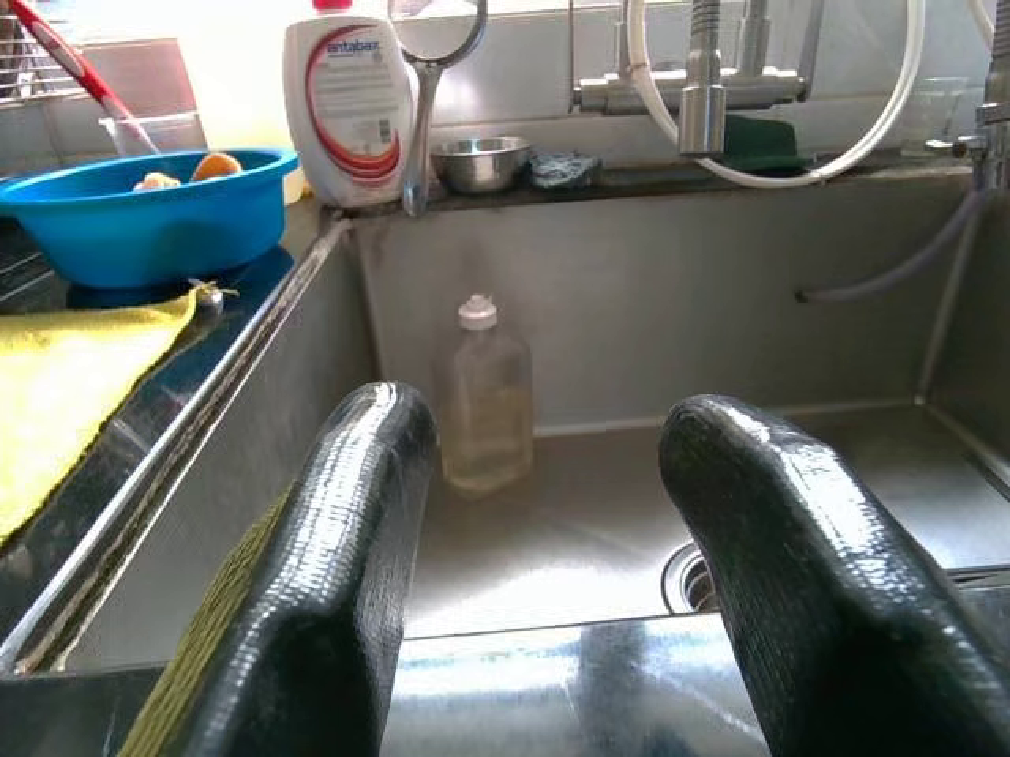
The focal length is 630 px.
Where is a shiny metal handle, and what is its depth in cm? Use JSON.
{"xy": [430, 71], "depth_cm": 49.1}
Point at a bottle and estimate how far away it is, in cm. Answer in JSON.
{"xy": [485, 382], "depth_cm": 50.4}
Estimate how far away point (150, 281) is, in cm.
34.6
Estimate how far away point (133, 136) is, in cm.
49.0
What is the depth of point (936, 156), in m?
0.54
